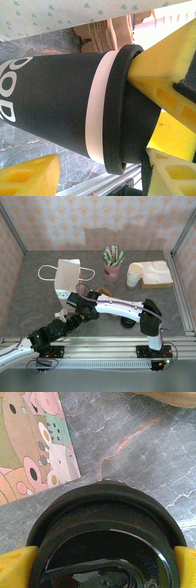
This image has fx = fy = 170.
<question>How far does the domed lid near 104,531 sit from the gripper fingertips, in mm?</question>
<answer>From the fingertips, the distance to the domed lid near 104,531 comes to 24 millimetres.</answer>
